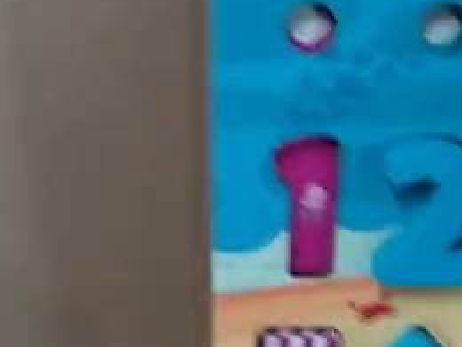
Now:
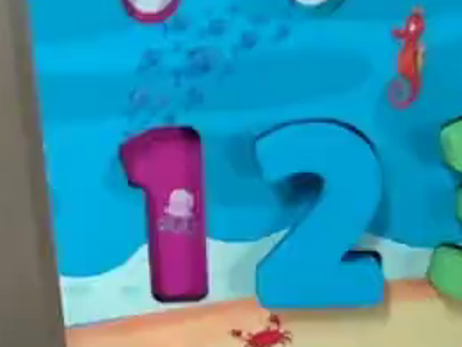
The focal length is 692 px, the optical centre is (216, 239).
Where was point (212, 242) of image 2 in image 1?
[341, 231]
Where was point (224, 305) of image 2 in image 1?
[345, 281]
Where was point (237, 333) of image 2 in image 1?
[353, 304]
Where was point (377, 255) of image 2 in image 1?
out of view
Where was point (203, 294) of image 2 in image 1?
[329, 272]
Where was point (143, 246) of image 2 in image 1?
[284, 231]
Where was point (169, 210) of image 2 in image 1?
[306, 203]
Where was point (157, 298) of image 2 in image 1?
[291, 273]
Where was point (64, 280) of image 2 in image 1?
[217, 256]
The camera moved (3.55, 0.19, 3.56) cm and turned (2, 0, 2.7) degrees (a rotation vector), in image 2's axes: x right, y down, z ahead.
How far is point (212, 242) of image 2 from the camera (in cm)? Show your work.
Same point in image 1: (341, 231)
Lens distortion: small
Corrected for the turn = (341, 231) rotated by (-2, 0, -2.7) degrees = (341, 249)
Parallax in x = 341 − 212 = 129 px
Pixels from centre = 341 − 216 = 125 px
Depth = (focal length × move right − pixels from centre × move ahead) ÷ parallax = (692 × 3.55 − 125 × 3.56) ÷ 129 = (2456.6 − 445) ÷ 129 = 2011.6 ÷ 129 = 15.6 cm
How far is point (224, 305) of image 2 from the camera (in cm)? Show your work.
Same point in image 1: (345, 281)
Lens distortion: small
Corrected for the turn = (345, 281) rotated by (-2, 0, -2.7) degrees = (348, 299)
Parallax in x = 348 − 224 = 124 px
Pixels from centre = 348 − 216 = 132 px
Depth = (focal length × move right − pixels from centre × move ahead) ÷ parallax = (692 × 3.55 − 132 × 3.56) ÷ 124 = (2456.6 − 469.92) ÷ 124 = 1986.68 ÷ 124 = 16.0 cm
